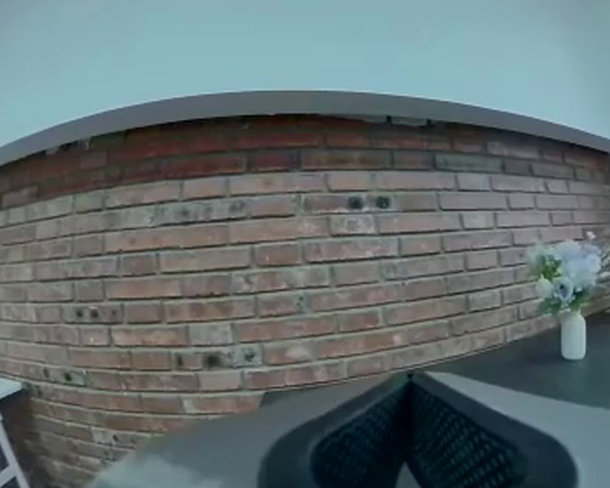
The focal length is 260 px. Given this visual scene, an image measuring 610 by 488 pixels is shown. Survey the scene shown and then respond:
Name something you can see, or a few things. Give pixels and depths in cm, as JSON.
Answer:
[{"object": "brick wall", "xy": [272, 258], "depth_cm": 63.6}]

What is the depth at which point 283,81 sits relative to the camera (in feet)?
1.714

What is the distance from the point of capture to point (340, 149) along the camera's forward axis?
643mm

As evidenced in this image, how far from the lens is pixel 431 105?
52.9 centimetres

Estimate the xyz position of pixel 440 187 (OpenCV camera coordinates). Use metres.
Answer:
(0.349, -0.154, 0.622)

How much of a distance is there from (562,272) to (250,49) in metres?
0.844

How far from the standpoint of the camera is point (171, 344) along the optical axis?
0.639 meters

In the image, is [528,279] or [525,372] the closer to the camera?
[525,372]

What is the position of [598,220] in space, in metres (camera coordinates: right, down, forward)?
(1.068, -0.086, 0.577)

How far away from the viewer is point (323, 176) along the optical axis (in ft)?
2.103

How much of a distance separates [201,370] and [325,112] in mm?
684

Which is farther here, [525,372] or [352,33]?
[352,33]

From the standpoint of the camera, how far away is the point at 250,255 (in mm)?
640

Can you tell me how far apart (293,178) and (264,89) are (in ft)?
0.695

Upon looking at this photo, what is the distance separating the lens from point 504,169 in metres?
0.613

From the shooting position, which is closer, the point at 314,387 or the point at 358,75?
the point at 358,75

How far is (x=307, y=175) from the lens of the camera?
64.4 centimetres

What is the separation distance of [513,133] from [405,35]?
18.37 inches
